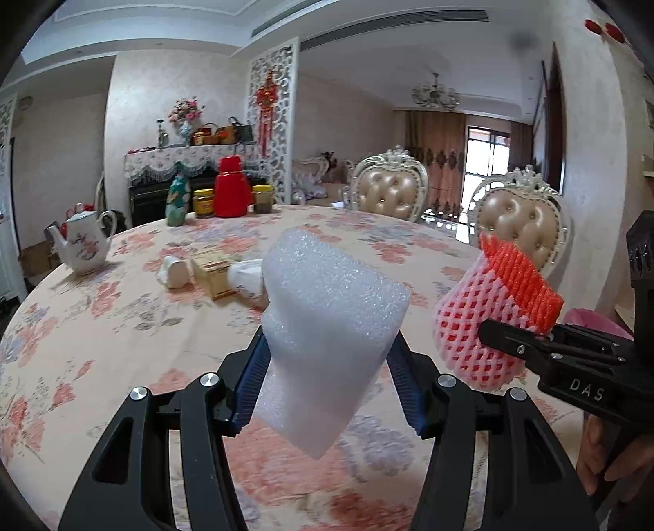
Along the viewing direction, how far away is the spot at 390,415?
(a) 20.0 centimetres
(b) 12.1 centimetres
a
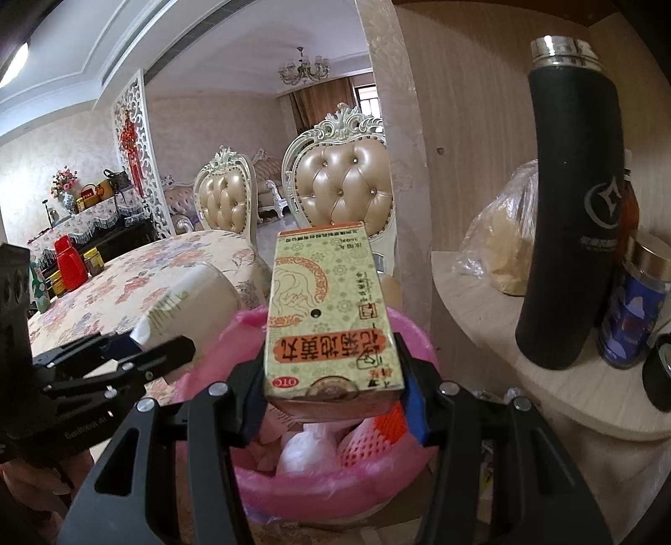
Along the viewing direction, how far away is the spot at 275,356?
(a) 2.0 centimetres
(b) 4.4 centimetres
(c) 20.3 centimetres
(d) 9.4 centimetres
d
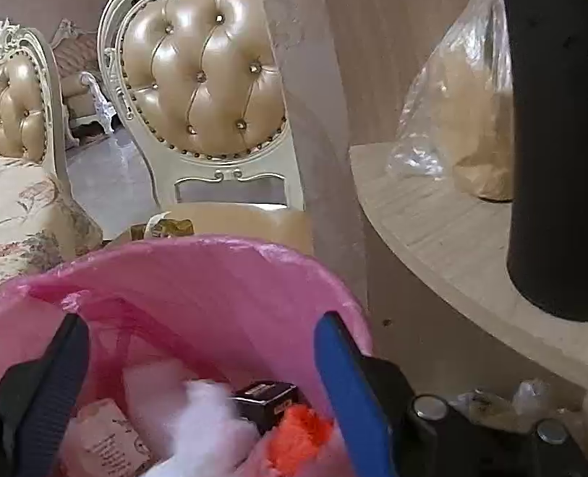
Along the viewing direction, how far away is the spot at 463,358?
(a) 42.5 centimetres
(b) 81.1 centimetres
a
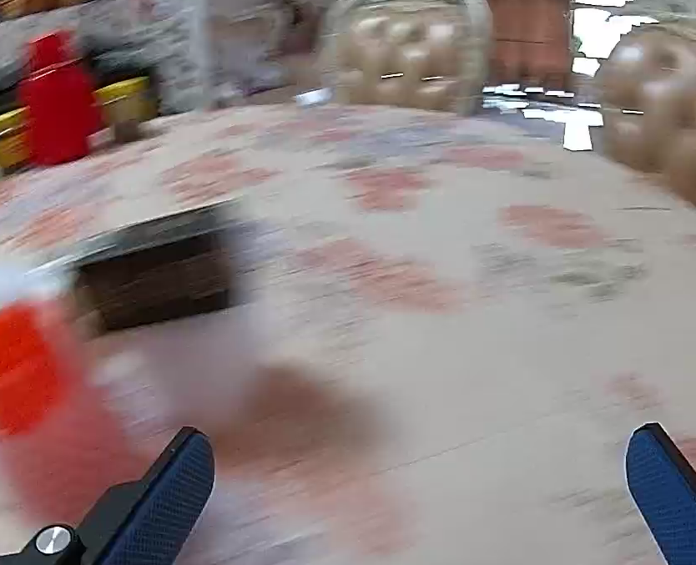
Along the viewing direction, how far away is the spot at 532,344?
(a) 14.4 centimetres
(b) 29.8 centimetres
b
